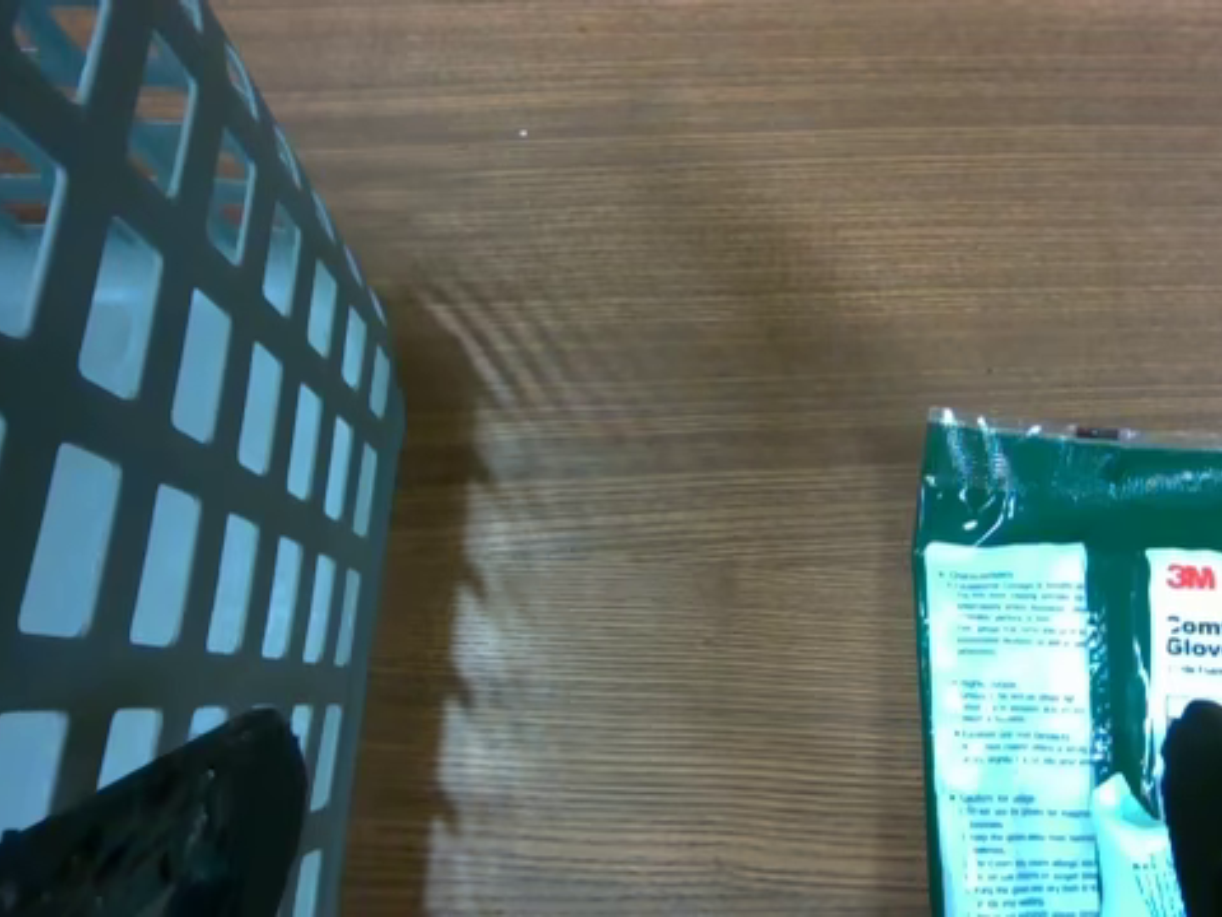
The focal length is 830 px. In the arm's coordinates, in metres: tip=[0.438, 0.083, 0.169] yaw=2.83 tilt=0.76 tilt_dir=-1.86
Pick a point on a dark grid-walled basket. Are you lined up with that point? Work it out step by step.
Dark grid-walled basket: at (164, 406)
Spot straight below the gripper: (742, 732)
Offset right in the image ≈ -0.098 m
Offset up in the image ≈ 0.054 m
Image right, in the arm's axes = (cos(yaw), sin(yaw)) = (cos(2.83), sin(2.83)) = (-0.952, 0.307)
Image up, in the arm's axes = (-sin(yaw), cos(yaw)) = (-0.307, -0.952)
Move = offset right · image right + offset up · image up = -0.098 · (-0.952, 0.307) + 0.054 · (-0.307, -0.952) = (0.077, -0.081) m
Target = tip + move = (0.438, 0.083) + (0.077, -0.081) = (0.515, 0.002) m
Length of the move = √(0.077² + (-0.081)²) = 0.112 m
Lined up (within 0.02 m)? 0.112 ≥ 0.02, so no
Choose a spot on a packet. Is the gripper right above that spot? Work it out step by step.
Packet: at (1121, 584)
Spot straight below the gripper: (742, 732)
Offset right in the image ≈ 0.123 m
Offset up in the image ≈ 0.047 m
Image right, in the arm's axes = (cos(yaw), sin(yaw)) = (cos(2.83), sin(2.83)) = (-0.952, 0.307)
Image up, in the arm's axes = (-sin(yaw), cos(yaw)) = (-0.307, -0.952)
Move = offset right · image right + offset up · image up = 0.123 · (-0.952, 0.307) + 0.047 · (-0.307, -0.952) = (-0.132, -0.007) m
Target = tip + move = (0.438, 0.083) + (-0.132, -0.007) = (0.306, 0.076) m
Length of the move = √((-0.132)² + (-0.007)²) = 0.132 m
Lined up (within 0.02 m)? 0.132 ≥ 0.02, so no
